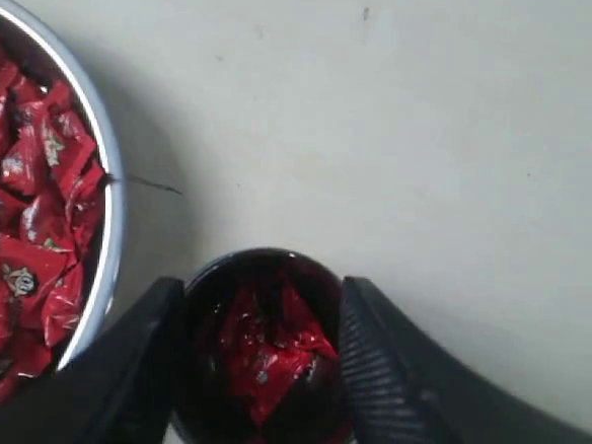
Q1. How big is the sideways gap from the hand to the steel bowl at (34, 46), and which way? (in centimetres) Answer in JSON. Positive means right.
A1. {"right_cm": -10}

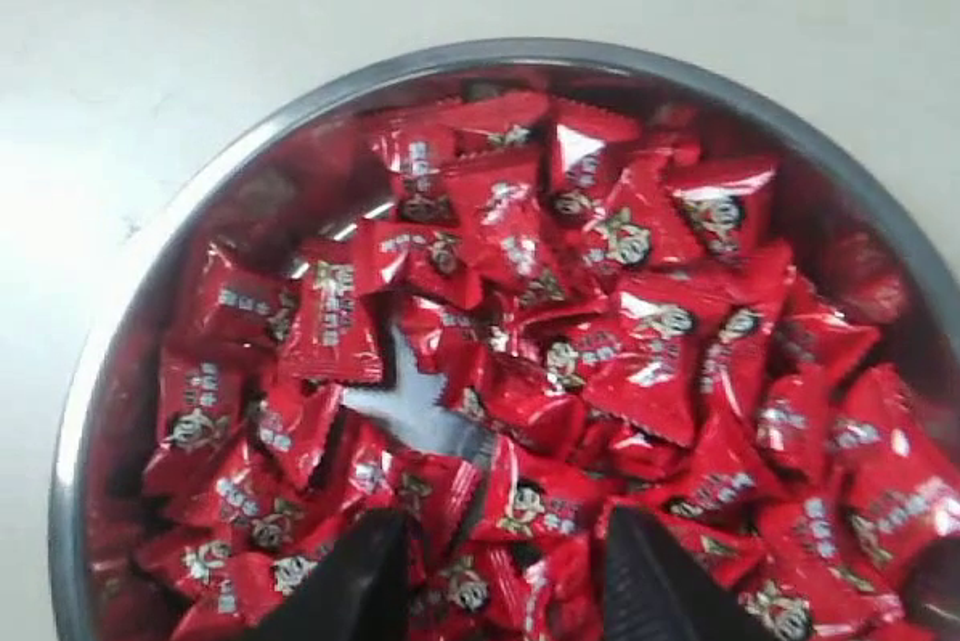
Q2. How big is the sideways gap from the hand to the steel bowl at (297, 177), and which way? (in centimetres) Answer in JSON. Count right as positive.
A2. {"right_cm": -6}

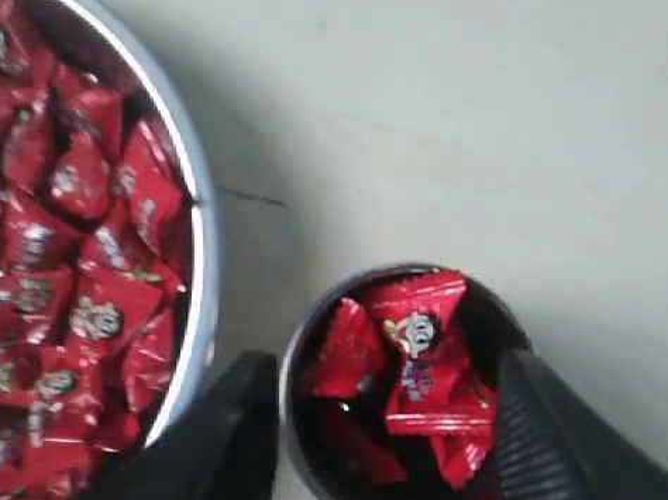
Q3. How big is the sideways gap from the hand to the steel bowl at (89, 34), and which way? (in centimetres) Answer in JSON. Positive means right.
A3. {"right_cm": -10}

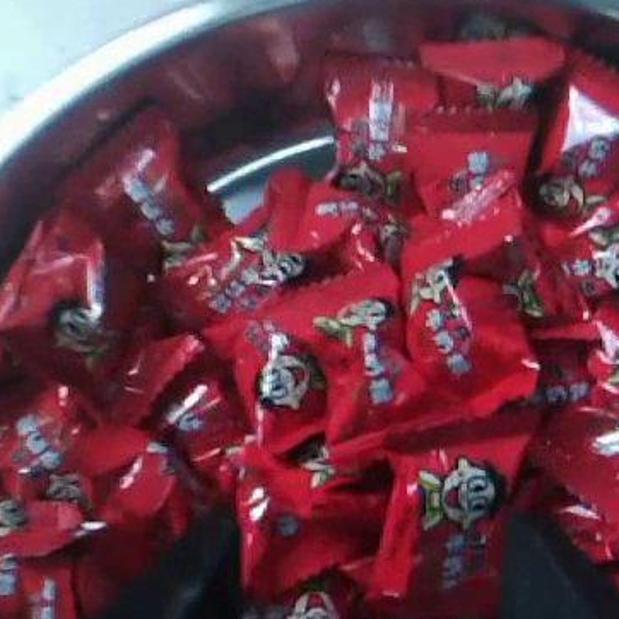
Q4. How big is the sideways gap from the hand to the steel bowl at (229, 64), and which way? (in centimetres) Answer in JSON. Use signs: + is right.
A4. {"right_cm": -3}

